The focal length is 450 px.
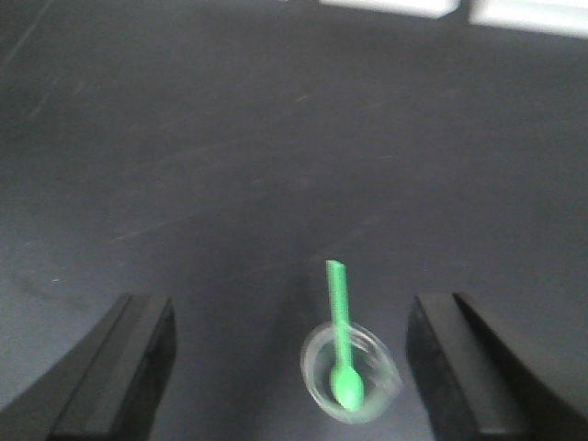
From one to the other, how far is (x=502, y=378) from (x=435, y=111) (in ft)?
1.208

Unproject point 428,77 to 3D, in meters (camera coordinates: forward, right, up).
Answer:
(0.450, 0.134, 0.127)

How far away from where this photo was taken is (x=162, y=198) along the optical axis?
1.319 feet

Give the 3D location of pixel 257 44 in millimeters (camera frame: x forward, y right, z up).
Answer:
(485, -37, 173)

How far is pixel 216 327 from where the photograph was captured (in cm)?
34.6

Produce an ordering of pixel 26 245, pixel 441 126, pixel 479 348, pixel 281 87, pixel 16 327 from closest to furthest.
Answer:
pixel 479 348 < pixel 16 327 < pixel 26 245 < pixel 441 126 < pixel 281 87

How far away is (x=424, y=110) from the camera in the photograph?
432 millimetres

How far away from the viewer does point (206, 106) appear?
44.9cm

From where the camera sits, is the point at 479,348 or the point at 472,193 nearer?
the point at 479,348

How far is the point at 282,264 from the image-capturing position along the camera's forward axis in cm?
36.7

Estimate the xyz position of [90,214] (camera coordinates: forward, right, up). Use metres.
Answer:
(0.398, -0.175, -0.007)

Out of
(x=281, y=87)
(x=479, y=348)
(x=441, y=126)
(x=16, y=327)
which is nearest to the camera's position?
(x=479, y=348)

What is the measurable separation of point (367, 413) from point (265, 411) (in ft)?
0.227

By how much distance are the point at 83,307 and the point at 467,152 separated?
0.347 meters

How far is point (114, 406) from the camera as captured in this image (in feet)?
0.243

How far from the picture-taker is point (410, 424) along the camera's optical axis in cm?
30.7

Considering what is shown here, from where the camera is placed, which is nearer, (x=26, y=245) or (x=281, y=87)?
(x=26, y=245)

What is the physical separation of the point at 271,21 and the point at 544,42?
0.282 meters

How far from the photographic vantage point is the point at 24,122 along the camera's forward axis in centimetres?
45.2

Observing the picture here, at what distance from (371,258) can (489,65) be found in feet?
0.789

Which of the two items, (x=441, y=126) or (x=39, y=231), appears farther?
(x=441, y=126)

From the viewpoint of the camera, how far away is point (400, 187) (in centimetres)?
39.4

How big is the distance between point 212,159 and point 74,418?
359 mm
